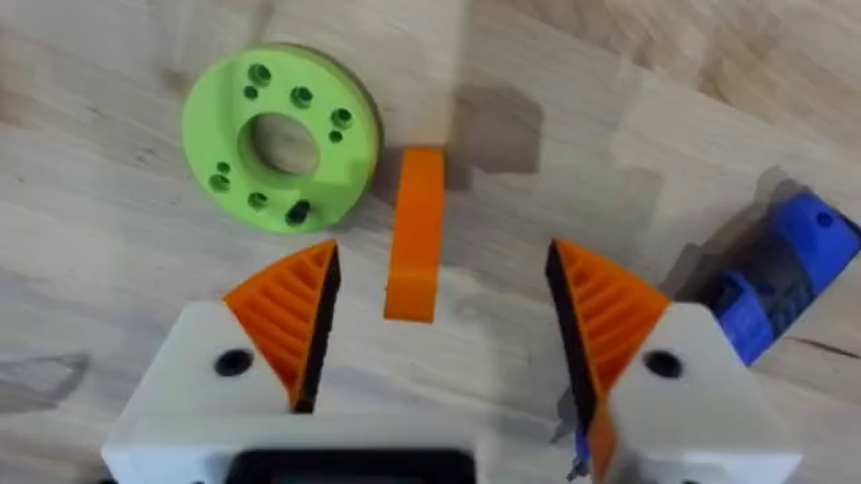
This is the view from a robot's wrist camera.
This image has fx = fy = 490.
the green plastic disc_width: 3 in
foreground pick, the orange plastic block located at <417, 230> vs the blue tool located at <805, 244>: the orange plastic block
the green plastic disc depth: 8 in
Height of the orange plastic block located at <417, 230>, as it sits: 4 in
